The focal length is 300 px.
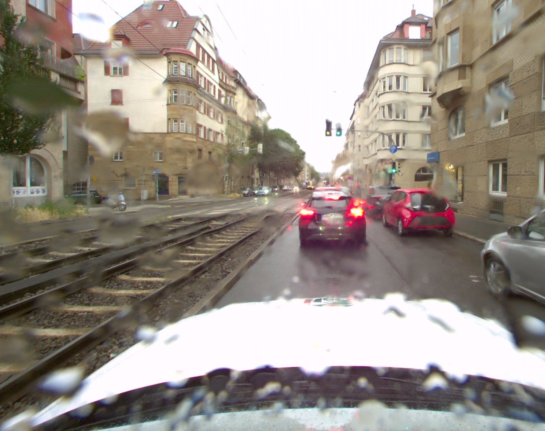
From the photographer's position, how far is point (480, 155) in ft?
37.5

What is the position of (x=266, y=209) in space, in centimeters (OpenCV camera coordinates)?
(-23, -40, 1916)

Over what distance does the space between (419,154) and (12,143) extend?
32284 mm

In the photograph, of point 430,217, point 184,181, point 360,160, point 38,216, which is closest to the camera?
point 430,217

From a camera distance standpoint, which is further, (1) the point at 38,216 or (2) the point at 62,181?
(2) the point at 62,181

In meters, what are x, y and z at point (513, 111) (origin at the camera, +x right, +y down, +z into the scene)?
(8.60, -3.63, 9.01)

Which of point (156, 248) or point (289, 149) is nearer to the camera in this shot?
point (156, 248)

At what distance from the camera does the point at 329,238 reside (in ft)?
24.4

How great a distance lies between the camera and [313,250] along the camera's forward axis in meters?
7.37

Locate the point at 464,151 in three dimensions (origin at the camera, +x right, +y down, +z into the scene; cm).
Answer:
(932, -303, 1283)

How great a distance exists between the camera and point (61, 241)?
9.60m

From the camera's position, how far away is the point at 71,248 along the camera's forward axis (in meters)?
8.96

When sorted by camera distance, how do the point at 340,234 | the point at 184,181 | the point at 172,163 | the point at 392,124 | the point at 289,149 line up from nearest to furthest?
the point at 340,234 < the point at 392,124 < the point at 172,163 < the point at 184,181 < the point at 289,149

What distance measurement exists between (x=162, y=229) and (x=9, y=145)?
23.1 ft

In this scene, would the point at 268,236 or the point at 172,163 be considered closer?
the point at 268,236

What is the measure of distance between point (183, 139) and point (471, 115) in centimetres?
3074

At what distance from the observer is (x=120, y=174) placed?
37.8 metres

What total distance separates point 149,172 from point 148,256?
89.4 feet

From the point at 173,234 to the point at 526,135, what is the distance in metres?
12.4

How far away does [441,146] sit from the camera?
15.6 meters

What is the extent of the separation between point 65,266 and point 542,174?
12845mm

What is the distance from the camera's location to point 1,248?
326 inches

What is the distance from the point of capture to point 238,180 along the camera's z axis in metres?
56.7
